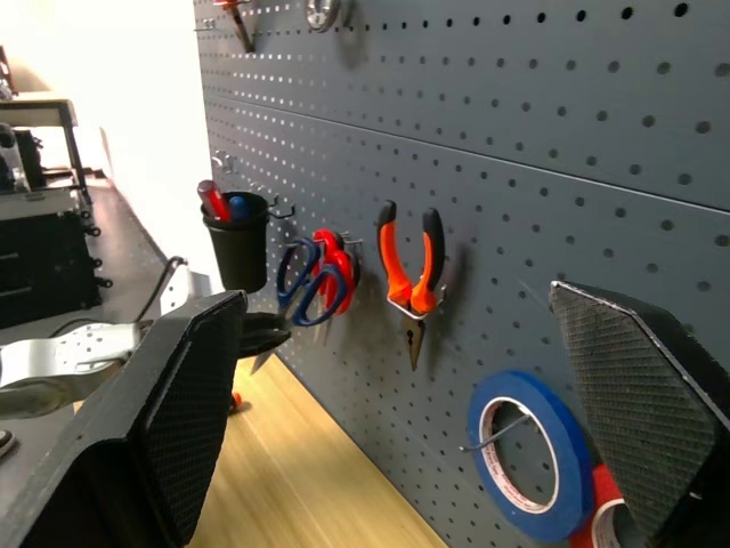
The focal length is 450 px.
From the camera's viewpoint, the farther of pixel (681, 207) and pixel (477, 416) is pixel (477, 416).
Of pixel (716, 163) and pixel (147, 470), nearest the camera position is pixel (147, 470).
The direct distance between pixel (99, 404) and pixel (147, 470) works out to 1 cm.
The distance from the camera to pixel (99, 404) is 6 cm.
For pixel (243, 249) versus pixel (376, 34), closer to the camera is pixel (376, 34).
